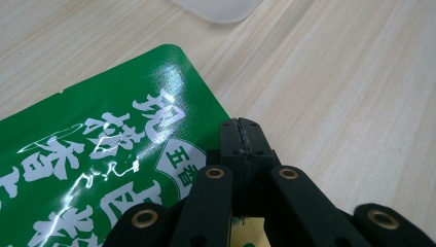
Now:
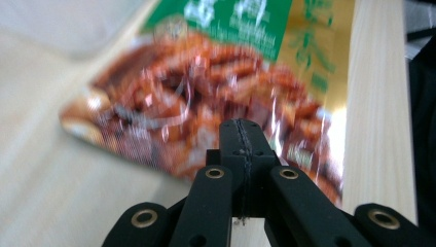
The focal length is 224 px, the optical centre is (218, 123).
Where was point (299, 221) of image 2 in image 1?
on the gripper
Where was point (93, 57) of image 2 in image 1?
[230, 27]
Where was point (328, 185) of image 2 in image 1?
out of view
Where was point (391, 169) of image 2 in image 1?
out of view
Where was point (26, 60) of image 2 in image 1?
[171, 24]
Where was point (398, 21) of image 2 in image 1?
out of view
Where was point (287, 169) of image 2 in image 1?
on the gripper
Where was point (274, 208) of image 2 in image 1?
on the gripper
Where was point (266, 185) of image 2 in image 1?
on the gripper
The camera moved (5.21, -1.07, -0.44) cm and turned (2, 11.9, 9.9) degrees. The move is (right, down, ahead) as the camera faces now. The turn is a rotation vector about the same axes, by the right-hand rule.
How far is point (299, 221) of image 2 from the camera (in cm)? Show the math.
In image 1: it moves with the camera, so can't triangulate
Depth ≈ 5.2 cm
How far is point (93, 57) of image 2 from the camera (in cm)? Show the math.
In image 1: (230, 27)
Lens distortion: small
With the camera's turn undone = (230, 27) rotated by (-2, -11.9, -9.9) degrees = (167, 38)
Shift in x = 167 − 93 = 74 px
Pixels from centre = 167 − 218 = -51 px
Depth = (focal length × move right − pixels from centre × move ahead) ÷ shift = (224 × 5.21 − (-51) × (-0.44)) ÷ 74 = (1167.04 − 22.44) ÷ 74 = 1144.6 ÷ 74 = 15.5 cm
